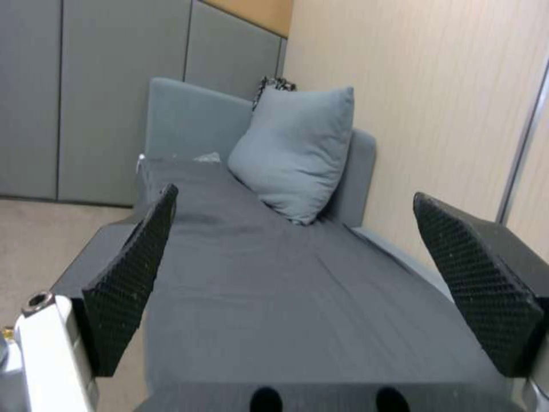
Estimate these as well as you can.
Input: For this photo, is the surface at (370, 236) or the surface at (437, 304) closer to the camera?
Output: surface at (437, 304)
Input: Is the surface at (55, 143) nearer the camera than the surface at (410, 109) is? True or false?
Output: False.
Input: Find the depth of the surface at (101, 74). Answer in millimeters. Just the number.
Output: 1331
Input: depth of the surface at (187, 309)
Answer in millimeters. Just the number.
Output: 446
Input: Depth of the surface at (437, 365) from the viewer? Answer in millimeters. Just the number.
Output: 492
